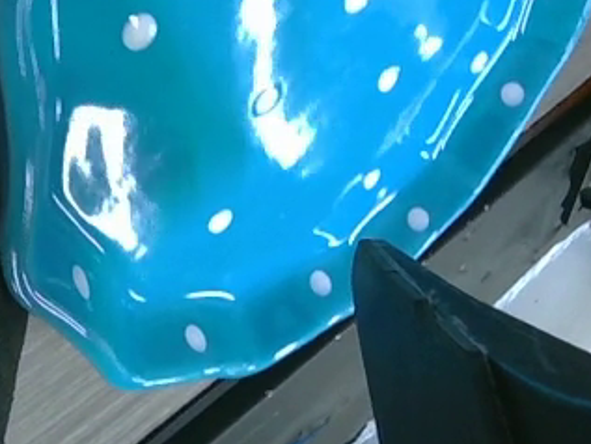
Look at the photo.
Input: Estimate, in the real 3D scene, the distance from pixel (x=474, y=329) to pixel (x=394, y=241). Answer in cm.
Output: 13.6
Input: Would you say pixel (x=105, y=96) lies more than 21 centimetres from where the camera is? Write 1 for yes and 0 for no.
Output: 0
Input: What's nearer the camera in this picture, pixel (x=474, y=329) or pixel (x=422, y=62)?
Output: pixel (x=474, y=329)
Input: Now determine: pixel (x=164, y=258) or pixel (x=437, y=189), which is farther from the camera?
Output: pixel (x=437, y=189)
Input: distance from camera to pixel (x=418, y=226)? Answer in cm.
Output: 23.4
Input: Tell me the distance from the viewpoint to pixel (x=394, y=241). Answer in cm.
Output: 23.4
